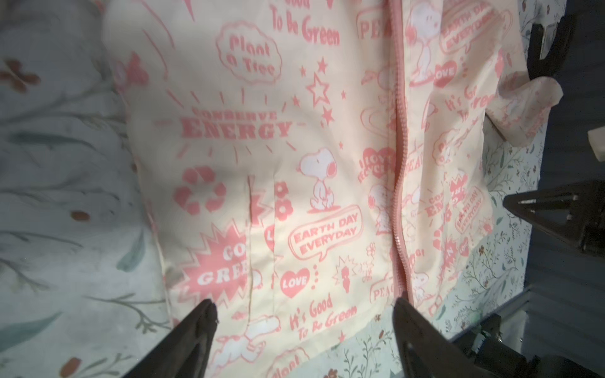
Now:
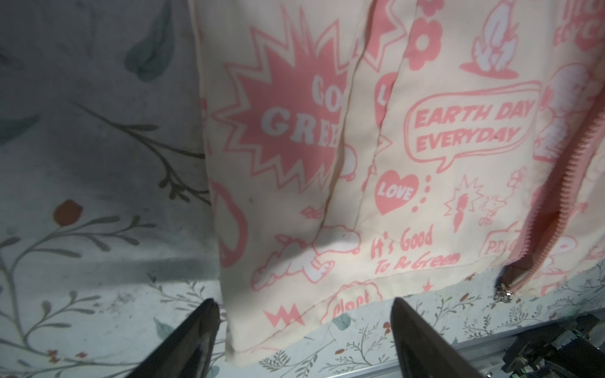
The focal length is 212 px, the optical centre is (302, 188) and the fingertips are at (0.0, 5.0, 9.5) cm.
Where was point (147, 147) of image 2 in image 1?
[128, 307]
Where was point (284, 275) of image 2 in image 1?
[227, 364]
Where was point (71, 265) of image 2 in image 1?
out of view
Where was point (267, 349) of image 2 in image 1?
out of view
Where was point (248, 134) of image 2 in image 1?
[191, 289]
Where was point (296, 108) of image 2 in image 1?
[216, 268]
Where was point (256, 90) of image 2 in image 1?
[193, 271]
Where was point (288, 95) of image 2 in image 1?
[209, 265]
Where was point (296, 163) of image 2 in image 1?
[221, 293]
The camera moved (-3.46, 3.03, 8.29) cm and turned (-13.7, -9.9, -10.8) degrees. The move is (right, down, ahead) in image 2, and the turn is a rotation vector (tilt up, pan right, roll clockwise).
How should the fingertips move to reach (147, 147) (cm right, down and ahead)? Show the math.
Same point in image 1: (128, 307)
Lens distortion: small, but non-square pixels can throw off triangulation
Depth by eye ~ 8.1 cm
Right of the camera ~ -5.9 cm
Down from the camera ~ -1.4 cm
Offset = (right, down, depth) - fingertips = (-5.9, -1.4, 8.1) - (0.0, 5.0, 9.5) = (-5.9, -6.4, -1.4) cm
Would the fingertips close on that exact spot? no
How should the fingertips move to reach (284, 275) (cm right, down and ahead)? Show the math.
Same point in image 1: (227, 364)
Lens distortion: small
With the camera's turn undone = (227, 364) rotated by (13.7, 9.9, 10.8) degrees = (252, 275)
Disparity in x = 252 - 284 = -32 px
Pixels from centre = 252 - 302 = -50 px
Depth = (focal length * move right - pixels from centre * move ahead) / disparity = (212 * (-3.46) - (-50) * 8.29) / (-32) = (-733.52 - (-414.5)) / (-32) = -319.02 / (-32) = 10.0 cm
Right of the camera ~ -0.8 cm
Down from the camera ~ 3.9 cm
Offset = (right, down, depth) - fingertips = (-0.8, 3.9, 10.0) - (0.0, 5.0, 9.5) = (-0.8, -1.1, 0.5) cm
Would the fingertips close on that exact spot? maybe
